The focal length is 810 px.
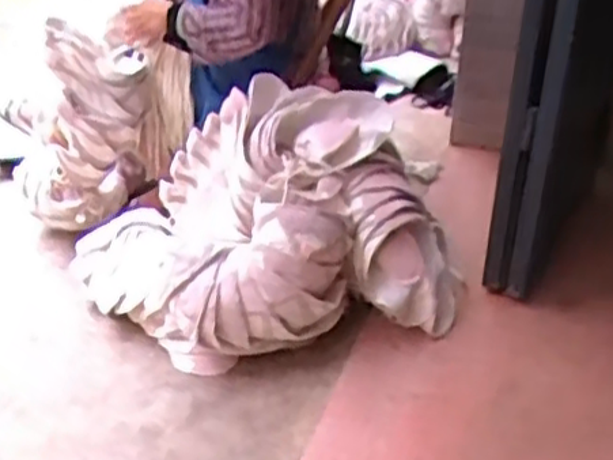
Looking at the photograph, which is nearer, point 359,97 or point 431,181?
point 359,97

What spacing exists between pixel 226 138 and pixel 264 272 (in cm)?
29.8

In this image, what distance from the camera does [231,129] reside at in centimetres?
149.0

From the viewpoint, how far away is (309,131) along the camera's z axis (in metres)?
1.518

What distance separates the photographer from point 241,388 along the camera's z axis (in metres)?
1.380

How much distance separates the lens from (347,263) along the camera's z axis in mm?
1442

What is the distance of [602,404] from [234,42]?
0.957 meters

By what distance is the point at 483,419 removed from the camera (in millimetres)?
1291

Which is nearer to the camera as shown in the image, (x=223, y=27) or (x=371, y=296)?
(x=371, y=296)

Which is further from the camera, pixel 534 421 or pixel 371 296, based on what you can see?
pixel 371 296

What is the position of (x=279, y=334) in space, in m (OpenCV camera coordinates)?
(-0.047, 0.178, 1.388)

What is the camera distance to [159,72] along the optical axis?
5.705 ft

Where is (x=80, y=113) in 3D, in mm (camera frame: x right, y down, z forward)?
(-449, -231, 1600)

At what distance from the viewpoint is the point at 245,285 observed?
4.462 ft

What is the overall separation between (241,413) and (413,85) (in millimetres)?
1623

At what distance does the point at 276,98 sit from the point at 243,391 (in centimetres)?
56.3

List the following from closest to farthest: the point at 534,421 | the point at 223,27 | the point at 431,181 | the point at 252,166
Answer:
the point at 534,421
the point at 252,166
the point at 223,27
the point at 431,181

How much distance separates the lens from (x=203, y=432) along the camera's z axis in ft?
4.179

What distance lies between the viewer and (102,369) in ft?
4.729

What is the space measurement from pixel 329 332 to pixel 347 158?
1.123ft

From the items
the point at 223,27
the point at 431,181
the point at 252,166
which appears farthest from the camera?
the point at 431,181

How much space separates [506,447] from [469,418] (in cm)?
7.4

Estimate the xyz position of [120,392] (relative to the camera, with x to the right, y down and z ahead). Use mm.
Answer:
(-321, 280, 1387)
